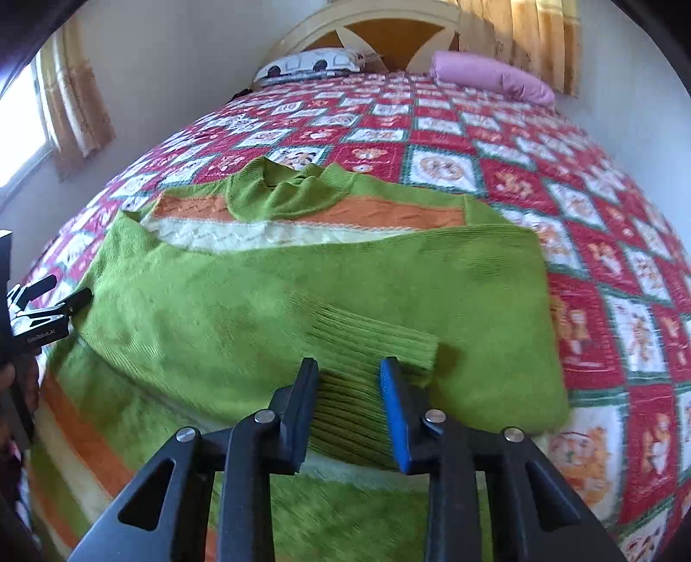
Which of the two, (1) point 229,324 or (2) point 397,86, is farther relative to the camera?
(2) point 397,86

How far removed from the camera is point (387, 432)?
97 millimetres

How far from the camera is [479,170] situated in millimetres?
258

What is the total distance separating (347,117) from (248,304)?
1.446ft

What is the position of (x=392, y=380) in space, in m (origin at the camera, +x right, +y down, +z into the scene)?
(0.017, 0.031, 0.095)

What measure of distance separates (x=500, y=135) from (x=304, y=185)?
385 mm

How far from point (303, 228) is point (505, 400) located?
178mm

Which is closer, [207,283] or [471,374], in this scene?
[471,374]

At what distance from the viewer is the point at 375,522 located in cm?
7.6

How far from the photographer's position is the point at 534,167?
272 millimetres

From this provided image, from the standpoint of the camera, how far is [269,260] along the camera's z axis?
168 millimetres

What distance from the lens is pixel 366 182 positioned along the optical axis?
0.23 m

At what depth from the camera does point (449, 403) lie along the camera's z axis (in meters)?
0.10

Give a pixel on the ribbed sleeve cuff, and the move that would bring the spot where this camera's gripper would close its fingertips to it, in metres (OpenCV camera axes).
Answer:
(380, 346), offset (0.014, -0.015, -0.011)

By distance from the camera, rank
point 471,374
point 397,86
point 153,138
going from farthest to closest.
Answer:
point 153,138, point 397,86, point 471,374

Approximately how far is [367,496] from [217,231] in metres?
0.23

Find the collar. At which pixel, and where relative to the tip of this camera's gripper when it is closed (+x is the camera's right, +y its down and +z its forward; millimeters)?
(277, 190), offset (-65, -136, 98)

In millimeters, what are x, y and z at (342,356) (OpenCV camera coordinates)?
(-2, 26, 118)

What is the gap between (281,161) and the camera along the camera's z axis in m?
0.30
